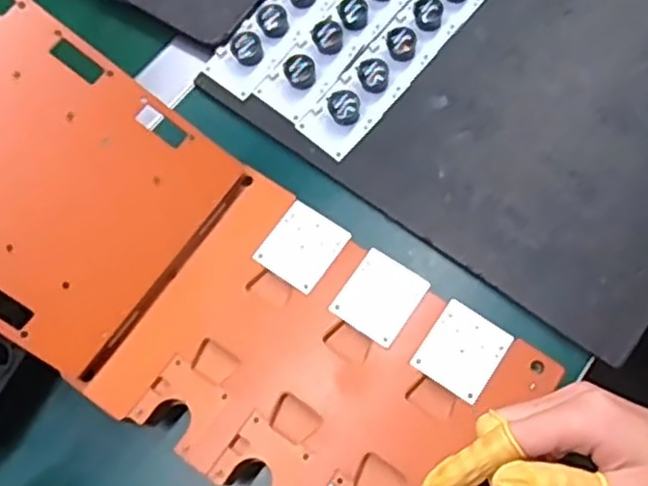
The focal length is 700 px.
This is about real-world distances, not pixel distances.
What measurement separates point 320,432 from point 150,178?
0.185 m

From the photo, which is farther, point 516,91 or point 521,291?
point 516,91

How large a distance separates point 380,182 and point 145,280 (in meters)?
0.166

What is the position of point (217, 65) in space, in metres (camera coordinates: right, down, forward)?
(-0.077, -0.133, 0.535)

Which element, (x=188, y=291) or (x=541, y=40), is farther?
(x=541, y=40)

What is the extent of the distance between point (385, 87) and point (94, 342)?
0.257 m

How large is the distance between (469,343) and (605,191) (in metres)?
0.151

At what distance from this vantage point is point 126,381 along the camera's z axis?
439 millimetres

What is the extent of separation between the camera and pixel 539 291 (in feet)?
1.451

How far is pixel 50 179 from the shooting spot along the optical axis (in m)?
0.432

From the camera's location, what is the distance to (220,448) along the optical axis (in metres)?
0.418

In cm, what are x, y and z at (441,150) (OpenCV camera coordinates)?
(8.4, -6.6, 49.2)

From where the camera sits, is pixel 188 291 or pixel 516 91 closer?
pixel 188 291

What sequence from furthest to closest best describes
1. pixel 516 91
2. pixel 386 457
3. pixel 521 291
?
pixel 516 91
pixel 521 291
pixel 386 457

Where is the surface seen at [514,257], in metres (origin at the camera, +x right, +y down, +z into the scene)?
(0.127, 0.010, 0.455)

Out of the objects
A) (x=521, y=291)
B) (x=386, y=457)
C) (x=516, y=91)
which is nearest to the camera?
(x=386, y=457)

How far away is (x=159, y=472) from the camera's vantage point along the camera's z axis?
1.490ft

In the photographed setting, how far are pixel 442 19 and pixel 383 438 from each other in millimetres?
310

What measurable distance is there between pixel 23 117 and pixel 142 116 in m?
0.064

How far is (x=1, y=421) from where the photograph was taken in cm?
48.1

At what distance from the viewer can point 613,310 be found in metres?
0.429

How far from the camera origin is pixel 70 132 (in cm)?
43.8

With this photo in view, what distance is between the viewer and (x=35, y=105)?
43.3 centimetres
